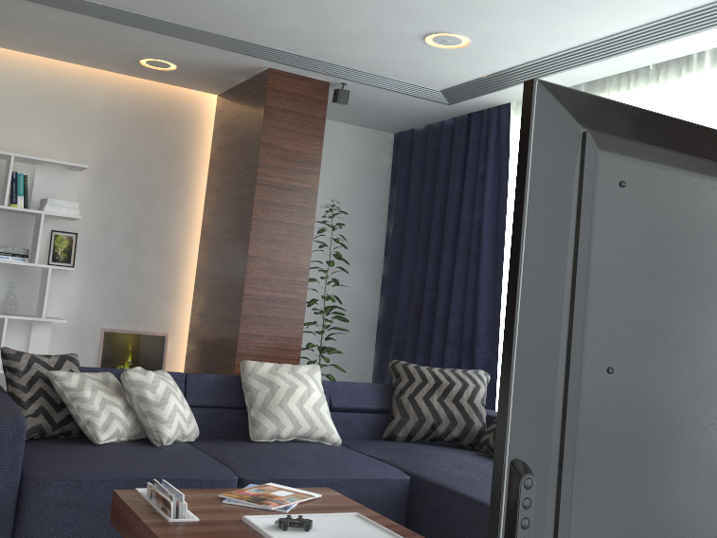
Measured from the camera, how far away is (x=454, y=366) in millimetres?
6101

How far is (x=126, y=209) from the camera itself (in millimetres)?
6218

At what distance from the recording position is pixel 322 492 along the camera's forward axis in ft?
10.2

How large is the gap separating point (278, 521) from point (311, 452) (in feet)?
4.89

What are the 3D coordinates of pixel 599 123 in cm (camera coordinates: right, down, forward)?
(28, -17, 97)

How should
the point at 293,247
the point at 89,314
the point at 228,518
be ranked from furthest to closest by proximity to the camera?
1. the point at 89,314
2. the point at 293,247
3. the point at 228,518

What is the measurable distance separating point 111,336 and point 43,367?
243 centimetres

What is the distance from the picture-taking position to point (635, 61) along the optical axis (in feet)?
15.2

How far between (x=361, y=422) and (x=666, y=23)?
8.61 feet

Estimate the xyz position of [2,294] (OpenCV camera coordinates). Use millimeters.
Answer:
(-2469, 172, 5815)

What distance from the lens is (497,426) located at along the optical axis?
938mm

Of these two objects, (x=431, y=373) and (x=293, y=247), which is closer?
(x=431, y=373)

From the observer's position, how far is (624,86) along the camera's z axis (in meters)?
5.01

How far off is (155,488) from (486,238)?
3662 mm

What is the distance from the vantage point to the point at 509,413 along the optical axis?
0.93 meters

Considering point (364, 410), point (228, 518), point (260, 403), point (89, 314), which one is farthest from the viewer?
point (89, 314)

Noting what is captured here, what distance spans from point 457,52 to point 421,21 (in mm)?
521

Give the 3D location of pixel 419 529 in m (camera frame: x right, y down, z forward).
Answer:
(0.27, 1.15, 3.79)

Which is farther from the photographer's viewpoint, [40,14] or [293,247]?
[293,247]

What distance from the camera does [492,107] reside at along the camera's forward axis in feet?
19.7

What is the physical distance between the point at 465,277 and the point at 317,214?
1.43 m

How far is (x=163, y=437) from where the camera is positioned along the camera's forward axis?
12.3ft

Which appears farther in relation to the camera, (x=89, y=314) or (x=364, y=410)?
(x=89, y=314)
